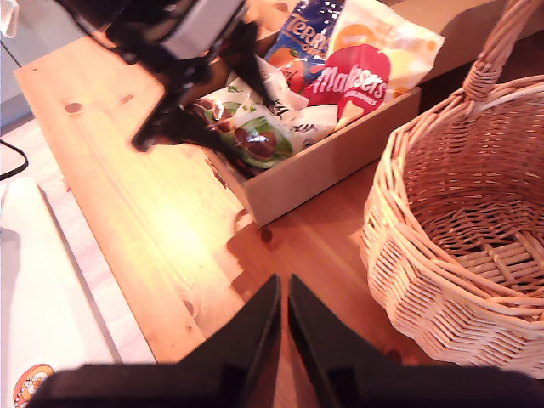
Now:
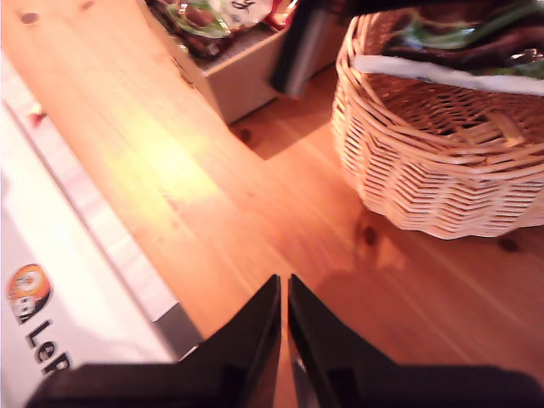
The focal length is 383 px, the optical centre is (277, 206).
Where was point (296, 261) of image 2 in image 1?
hidden
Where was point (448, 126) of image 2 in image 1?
[476, 242]
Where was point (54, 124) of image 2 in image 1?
[83, 212]
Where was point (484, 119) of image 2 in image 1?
[513, 239]
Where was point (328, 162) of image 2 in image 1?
[350, 271]
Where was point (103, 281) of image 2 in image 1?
hidden
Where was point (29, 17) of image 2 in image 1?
[73, 107]
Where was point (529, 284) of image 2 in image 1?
out of view
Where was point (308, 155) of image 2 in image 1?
[330, 262]
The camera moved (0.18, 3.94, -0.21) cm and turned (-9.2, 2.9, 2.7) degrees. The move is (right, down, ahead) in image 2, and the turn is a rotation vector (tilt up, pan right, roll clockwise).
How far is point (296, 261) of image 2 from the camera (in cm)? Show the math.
Same point in image 1: hidden, so can't triangulate
Depth by eye ≈ 31.4 cm
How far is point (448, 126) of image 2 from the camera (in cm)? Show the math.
Same point in image 1: (476, 242)
Lens distortion: small
Without the rotation = (476, 242) rotated by (9.2, -2.9, -2.7) degrees = (452, 171)
Parallax in y = 171 − 126 = 45 px
Pixels from centre = 171 − 206 = -35 px
Depth = (focal length × move down − pixels from centre × move ahead) / parallax = (383 × 3.94 − (-35) × (-0.21)) / 45 = (1509.02 − 7.35) / 45 = 1501.67 / 45 = 33.4 cm
